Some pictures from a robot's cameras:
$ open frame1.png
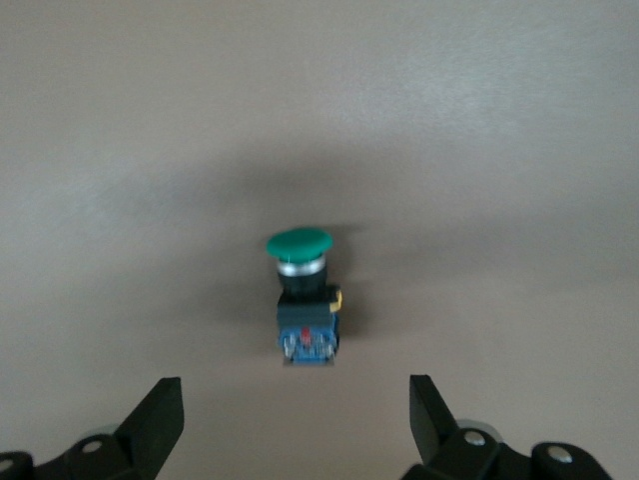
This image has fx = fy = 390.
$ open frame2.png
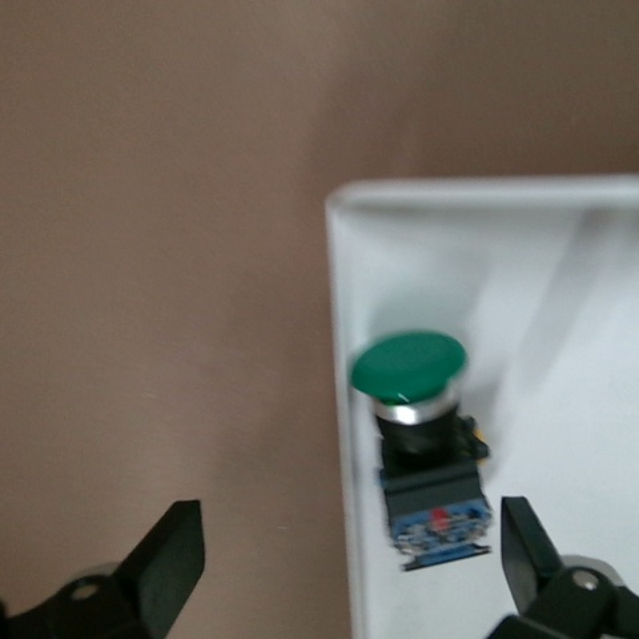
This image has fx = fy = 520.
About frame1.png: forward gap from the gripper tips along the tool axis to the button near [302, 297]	7.6 cm
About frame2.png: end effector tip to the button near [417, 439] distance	4.0 cm
